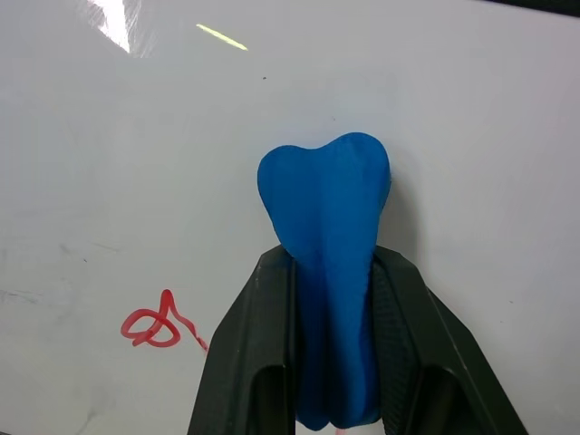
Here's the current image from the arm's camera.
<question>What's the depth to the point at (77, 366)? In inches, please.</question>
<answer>6</answer>
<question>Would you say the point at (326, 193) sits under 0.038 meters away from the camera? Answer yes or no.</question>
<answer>no</answer>
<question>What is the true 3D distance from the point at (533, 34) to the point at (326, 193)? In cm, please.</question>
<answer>6</answer>
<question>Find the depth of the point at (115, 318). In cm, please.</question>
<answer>14</answer>
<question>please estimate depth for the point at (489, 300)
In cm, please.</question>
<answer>11</answer>
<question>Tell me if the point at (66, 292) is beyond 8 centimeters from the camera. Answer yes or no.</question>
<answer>yes</answer>
